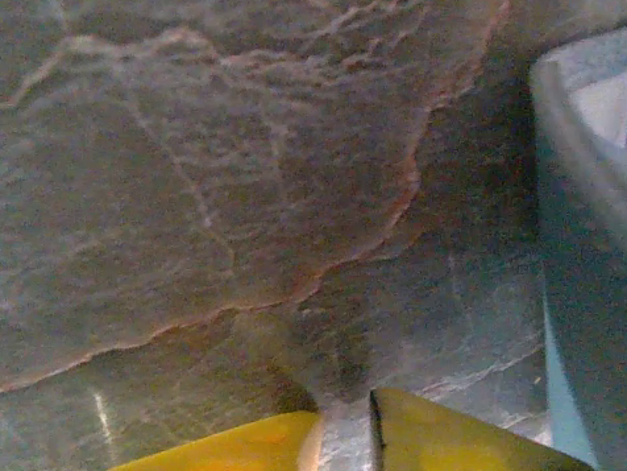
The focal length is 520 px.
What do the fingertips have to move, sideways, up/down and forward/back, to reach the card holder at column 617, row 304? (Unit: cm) 3.6 centimeters right, 3.4 centimeters up, 1.3 centimeters back.
